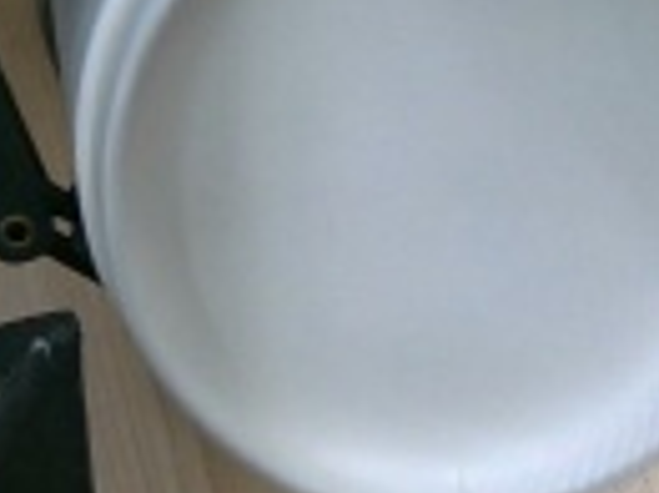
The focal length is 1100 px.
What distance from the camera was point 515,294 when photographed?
0.094 meters

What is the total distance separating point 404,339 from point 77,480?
3.0 cm

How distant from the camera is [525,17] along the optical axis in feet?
0.282

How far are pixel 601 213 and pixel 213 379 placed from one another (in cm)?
3.6

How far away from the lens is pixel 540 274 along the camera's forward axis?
94 mm

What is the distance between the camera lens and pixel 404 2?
0.278 feet

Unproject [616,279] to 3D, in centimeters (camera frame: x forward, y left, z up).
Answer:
(9.5, -2.5, -0.3)

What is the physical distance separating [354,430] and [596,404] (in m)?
0.022

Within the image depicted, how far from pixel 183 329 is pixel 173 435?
121 millimetres

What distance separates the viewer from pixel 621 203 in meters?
0.092

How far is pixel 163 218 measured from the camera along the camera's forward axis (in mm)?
89

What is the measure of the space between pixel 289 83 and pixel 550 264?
0.027 meters

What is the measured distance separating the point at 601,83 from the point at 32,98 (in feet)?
0.557

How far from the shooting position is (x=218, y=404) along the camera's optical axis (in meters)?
0.094

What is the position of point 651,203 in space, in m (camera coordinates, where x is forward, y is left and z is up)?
(0.093, -0.028, 0.004)

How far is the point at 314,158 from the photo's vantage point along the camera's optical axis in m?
0.089

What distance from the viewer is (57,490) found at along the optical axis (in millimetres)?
88

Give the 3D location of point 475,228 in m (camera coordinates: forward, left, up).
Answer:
(0.092, -0.013, 0.001)
